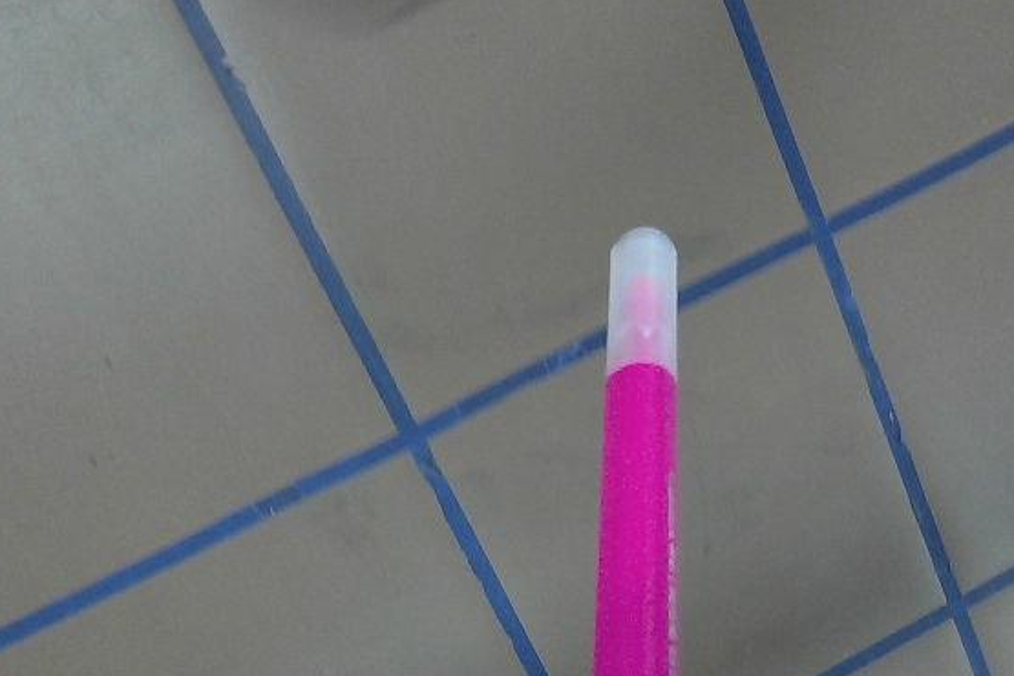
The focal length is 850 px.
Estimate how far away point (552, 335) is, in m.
0.43
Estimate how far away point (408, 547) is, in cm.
44.1
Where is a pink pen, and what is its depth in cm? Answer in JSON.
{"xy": [634, 651], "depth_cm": 15.7}
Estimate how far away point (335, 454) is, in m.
0.42
